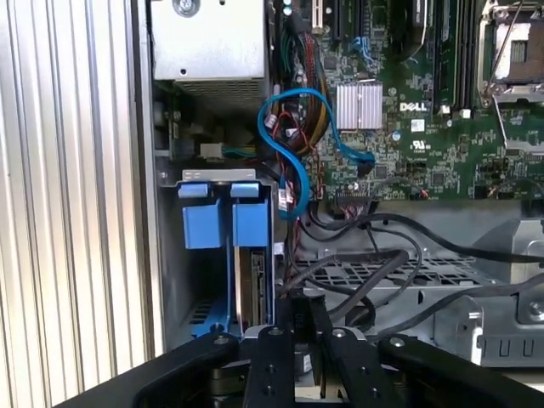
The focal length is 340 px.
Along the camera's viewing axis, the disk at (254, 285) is 0.216 m out.
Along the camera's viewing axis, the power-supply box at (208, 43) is 0.185 m out.
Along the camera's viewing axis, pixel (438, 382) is 0.091 m out.
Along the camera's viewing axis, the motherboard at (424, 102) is 0.328 m out.
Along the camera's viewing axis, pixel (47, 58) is 0.342 m out.
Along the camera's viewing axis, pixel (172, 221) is 0.232 m out.
